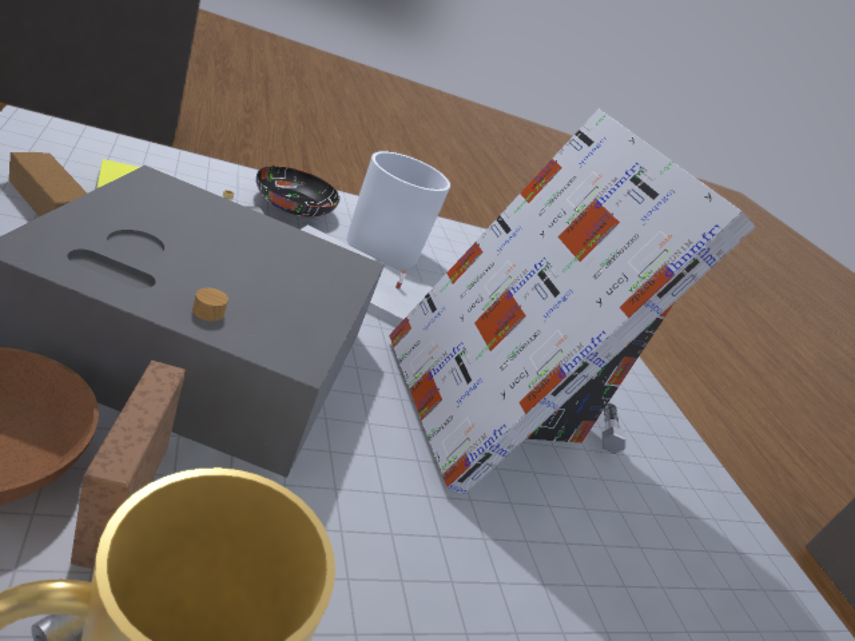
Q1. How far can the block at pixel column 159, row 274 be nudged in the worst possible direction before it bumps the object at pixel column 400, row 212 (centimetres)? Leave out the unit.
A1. 13.9

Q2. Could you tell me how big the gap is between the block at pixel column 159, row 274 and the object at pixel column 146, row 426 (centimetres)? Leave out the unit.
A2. 1.4

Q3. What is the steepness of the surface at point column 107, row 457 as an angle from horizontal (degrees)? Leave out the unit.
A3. 0

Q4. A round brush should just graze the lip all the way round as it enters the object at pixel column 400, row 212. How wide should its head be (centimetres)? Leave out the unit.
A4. 7.8

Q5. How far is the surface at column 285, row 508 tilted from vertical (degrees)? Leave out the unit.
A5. 0

